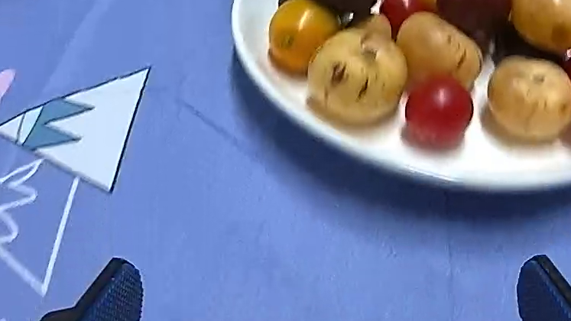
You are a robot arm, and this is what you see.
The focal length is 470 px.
Q: Is the small red fruit near (x=438, y=111) less than 6 centimeters wide from edge to edge? Return a boolean.
A: True
Q: Which way must the small red fruit near (x=438, y=111) move to be centred horizontally in the photo, right or left?
A: left
